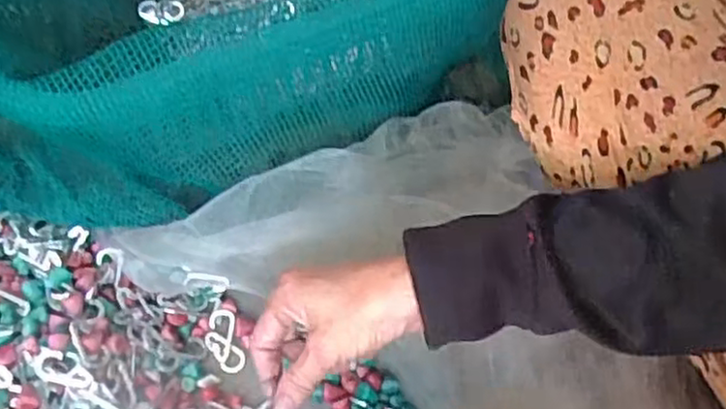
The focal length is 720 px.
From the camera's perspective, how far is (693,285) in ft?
1.110

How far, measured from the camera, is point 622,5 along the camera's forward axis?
0.381 m

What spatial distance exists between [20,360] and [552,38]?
0.386 meters

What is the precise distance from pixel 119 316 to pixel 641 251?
1.153 feet

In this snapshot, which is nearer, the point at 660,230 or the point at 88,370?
the point at 660,230

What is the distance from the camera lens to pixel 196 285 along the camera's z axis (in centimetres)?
53.2

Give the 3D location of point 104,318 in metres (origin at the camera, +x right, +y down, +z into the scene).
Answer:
(-0.180, 0.079, 0.497)

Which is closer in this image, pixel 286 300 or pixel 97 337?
pixel 286 300

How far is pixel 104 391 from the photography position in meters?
0.466

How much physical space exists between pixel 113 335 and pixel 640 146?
35.6 cm

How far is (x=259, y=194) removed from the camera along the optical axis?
0.472m

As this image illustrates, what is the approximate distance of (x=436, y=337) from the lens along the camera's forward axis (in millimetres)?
389

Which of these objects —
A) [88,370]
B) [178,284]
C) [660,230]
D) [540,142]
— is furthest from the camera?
[178,284]

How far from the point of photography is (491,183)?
55.2 centimetres

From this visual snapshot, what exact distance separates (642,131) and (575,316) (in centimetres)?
10.8

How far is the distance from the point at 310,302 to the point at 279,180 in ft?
0.364

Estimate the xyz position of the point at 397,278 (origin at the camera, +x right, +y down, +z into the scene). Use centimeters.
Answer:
(1.8, 3.9, 37.5)

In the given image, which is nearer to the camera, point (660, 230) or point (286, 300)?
point (660, 230)

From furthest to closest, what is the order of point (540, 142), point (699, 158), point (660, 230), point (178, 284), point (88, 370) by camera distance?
point (178, 284) → point (88, 370) → point (540, 142) → point (699, 158) → point (660, 230)

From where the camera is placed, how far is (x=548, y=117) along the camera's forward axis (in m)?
0.415

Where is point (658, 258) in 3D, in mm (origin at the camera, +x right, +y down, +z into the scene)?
(140, 25, 339)

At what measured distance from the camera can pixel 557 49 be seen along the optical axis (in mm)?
400

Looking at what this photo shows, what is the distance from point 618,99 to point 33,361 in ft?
1.295
